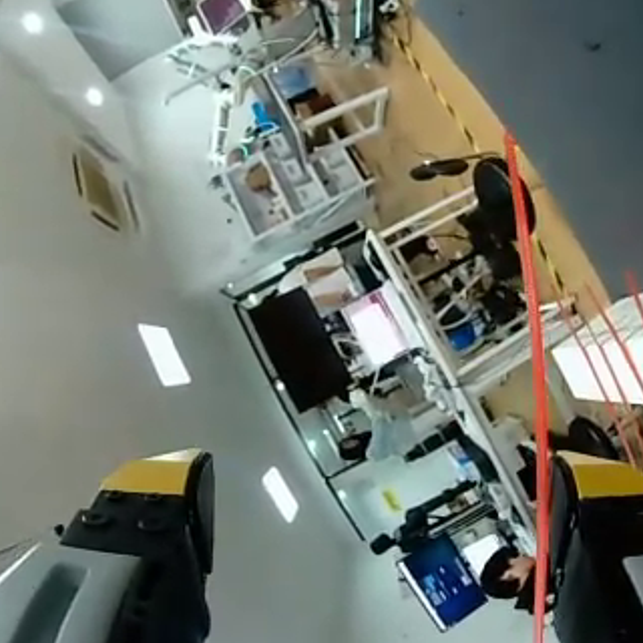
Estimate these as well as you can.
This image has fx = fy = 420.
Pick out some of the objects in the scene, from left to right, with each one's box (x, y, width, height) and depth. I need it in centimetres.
black television screen: [249, 287, 103, 125], 219.0 cm
white metal frame: [299, 86, 91, 61], 361.8 cm
computer monitor: [344, 291, 66, 79], 219.1 cm
white metal frame: [364, 195, 205, 337], 184.2 cm
computer monitor: [396, 537, 90, 94], 201.7 cm
black office chair: [410, 153, 127, 132], 134.0 cm

